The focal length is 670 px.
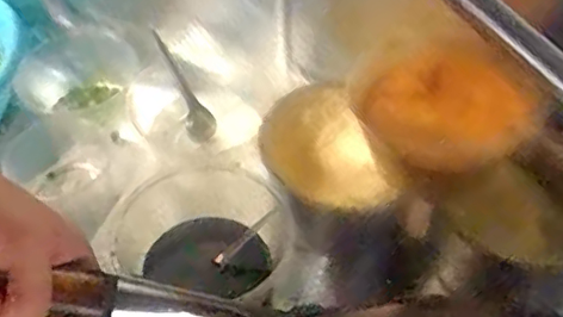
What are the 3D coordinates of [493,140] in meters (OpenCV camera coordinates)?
(0.206, -0.018, 0.664)

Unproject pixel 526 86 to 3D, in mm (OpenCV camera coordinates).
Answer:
(223, -66, 624)

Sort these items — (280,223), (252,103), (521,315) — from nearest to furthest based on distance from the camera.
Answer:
(521,315) < (280,223) < (252,103)

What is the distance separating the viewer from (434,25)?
0.648m

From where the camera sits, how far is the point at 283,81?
0.800 m

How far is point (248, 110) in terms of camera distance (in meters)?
0.815

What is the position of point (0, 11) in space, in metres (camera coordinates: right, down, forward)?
(-0.363, -0.191, 0.853)

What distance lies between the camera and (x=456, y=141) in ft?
2.230

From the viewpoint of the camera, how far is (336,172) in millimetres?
768

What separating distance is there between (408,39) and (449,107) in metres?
0.078

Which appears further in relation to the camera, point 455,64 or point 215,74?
point 215,74

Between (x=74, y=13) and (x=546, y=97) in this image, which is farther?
(x=74, y=13)

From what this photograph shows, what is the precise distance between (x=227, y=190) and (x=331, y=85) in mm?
167

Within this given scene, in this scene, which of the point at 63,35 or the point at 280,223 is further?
the point at 63,35

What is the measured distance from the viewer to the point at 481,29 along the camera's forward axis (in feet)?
2.032

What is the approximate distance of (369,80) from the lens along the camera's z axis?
72.4 centimetres

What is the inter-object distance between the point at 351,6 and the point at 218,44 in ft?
0.627

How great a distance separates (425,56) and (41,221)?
1.399ft

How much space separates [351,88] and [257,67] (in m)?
0.132

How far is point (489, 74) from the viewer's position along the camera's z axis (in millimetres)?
634

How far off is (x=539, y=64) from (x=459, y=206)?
14.6cm

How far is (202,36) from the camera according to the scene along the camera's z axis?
2.753ft

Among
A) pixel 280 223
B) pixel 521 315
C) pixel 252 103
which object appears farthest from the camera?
pixel 252 103
